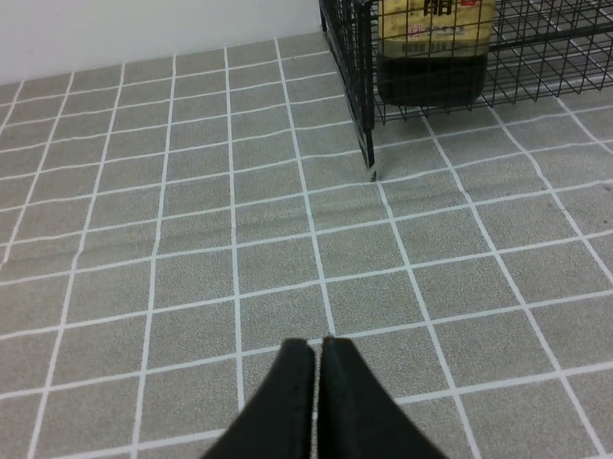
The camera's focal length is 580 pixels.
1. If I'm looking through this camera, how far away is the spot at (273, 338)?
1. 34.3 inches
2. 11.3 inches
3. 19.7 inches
2.
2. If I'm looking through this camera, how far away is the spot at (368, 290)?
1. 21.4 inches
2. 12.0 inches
2.
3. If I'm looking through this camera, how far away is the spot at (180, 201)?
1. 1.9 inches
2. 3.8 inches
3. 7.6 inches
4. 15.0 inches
4.
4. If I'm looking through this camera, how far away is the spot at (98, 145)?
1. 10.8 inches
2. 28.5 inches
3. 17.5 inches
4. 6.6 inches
3.
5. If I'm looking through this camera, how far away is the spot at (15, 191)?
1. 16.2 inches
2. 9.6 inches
1.
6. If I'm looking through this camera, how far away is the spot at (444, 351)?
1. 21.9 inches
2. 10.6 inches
2.
